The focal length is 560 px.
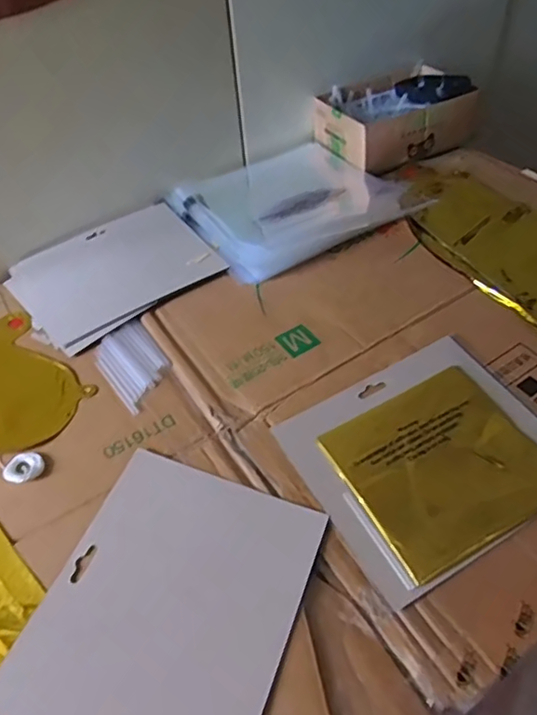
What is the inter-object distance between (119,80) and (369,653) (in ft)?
2.22

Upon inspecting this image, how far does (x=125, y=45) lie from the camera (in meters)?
0.66

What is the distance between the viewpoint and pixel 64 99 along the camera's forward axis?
0.69 meters

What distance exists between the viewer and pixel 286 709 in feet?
1.14

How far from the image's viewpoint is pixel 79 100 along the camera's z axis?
69.6 cm

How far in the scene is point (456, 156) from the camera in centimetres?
78.7

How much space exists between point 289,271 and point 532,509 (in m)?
0.34

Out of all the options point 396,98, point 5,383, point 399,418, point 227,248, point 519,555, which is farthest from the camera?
point 396,98

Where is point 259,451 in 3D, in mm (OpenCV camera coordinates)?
(-8, 77, 470)

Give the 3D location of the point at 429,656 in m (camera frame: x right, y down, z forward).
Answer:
(0.103, 0.191, 0.372)

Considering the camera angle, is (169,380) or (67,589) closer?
(67,589)

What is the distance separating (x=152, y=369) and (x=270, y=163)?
16.97 inches

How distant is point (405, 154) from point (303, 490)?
0.52 m

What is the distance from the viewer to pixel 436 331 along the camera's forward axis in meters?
0.55

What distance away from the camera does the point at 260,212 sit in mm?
820

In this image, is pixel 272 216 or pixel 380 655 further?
pixel 272 216

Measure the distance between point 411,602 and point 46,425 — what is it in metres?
0.33

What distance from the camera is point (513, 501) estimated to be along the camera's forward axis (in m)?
0.43

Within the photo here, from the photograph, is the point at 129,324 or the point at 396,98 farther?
the point at 396,98

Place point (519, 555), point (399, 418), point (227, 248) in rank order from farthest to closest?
point (227, 248) > point (399, 418) > point (519, 555)

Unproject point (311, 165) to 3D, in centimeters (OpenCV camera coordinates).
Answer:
(6.3, -28.4, 81.9)

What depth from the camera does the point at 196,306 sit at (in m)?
0.59

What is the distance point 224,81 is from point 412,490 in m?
0.54
